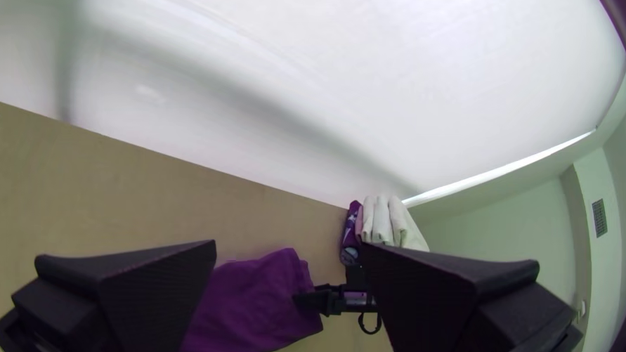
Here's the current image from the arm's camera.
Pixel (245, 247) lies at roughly 440 millimeters from the camera.
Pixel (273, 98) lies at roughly 419 millimeters from the camera.
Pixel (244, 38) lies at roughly 290 millimeters from the camera.
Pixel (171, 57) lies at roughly 290 millimeters from the camera.
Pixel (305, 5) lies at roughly 253 millimeters from the camera.
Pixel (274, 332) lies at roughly 375 millimeters from the camera.
